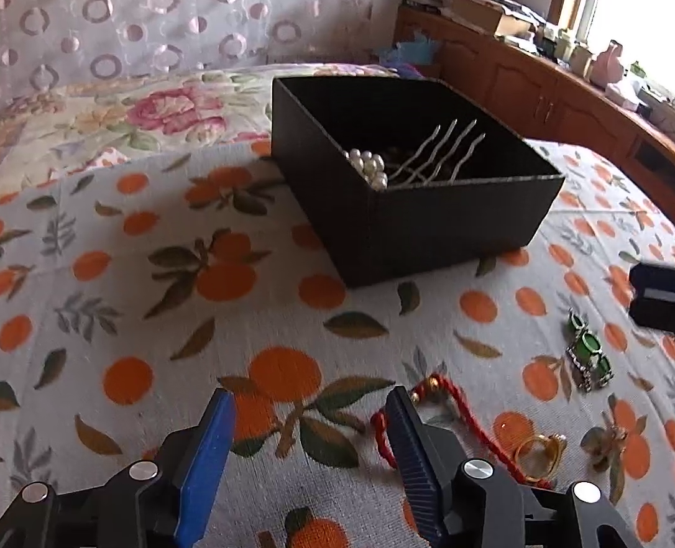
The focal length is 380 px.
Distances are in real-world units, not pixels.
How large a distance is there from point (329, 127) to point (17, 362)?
223 millimetres

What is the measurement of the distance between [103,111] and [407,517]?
1.145 metres

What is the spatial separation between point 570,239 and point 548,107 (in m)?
1.375

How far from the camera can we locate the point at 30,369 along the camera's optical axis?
0.395ft

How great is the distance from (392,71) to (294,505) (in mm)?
1440

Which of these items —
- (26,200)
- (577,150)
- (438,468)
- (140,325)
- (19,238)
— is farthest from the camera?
(577,150)

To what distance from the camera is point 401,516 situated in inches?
4.36

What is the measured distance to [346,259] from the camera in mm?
172

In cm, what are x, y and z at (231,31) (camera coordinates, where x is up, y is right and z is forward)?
(124.4, -50.8, 160.5)

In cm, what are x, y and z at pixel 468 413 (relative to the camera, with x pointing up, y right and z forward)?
(-5.5, 5.3, 13.9)

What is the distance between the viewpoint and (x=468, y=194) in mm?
156

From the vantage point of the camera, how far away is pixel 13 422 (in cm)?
10.3

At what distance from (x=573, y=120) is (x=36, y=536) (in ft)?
5.277

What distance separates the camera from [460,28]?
1516 mm

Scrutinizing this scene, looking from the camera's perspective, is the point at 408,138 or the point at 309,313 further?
the point at 408,138

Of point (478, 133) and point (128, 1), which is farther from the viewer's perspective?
point (128, 1)

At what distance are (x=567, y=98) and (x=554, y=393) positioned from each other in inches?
57.88

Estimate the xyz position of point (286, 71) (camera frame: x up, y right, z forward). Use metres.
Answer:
(0.683, -0.158, 1.146)

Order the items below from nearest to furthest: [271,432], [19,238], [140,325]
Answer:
[271,432], [140,325], [19,238]

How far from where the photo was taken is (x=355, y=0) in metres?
1.685

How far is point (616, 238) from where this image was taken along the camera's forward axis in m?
0.262

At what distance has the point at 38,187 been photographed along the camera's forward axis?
0.201 meters

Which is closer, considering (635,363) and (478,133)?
(635,363)
